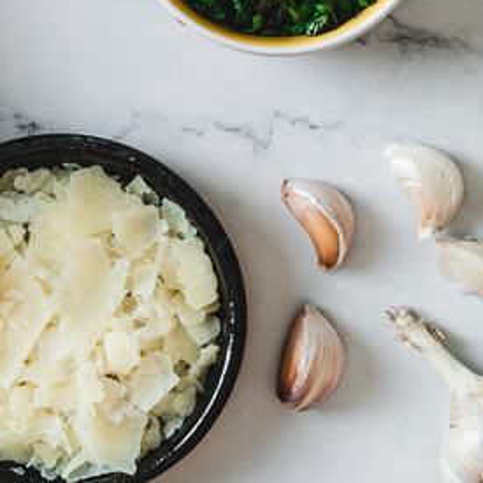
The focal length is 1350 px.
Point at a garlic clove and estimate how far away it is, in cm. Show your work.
Pixel: (309, 360)
Opposite edges: (301, 410), (318, 309)
Apparent size = √((318 − 301)² + (410 − 309)²) = 102 px
True size ≈ 3.3 cm
Depth = focal length × true size / apparent size = 1350 × 3.3 / 102 = 43.7 cm
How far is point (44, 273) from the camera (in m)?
0.423
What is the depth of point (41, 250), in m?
0.425
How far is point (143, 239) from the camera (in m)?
0.429
